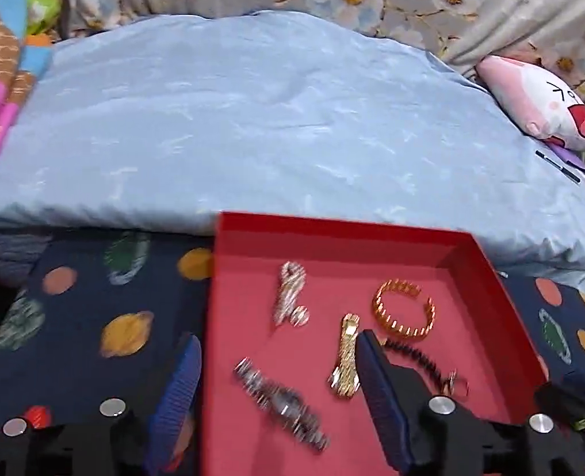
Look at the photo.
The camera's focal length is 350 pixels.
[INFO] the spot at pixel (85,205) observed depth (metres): 0.27
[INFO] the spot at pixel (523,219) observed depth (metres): 0.40
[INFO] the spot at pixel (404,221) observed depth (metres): 0.33
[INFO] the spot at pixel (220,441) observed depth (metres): 0.19
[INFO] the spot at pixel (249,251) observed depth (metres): 0.30
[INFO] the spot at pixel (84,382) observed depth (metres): 0.19
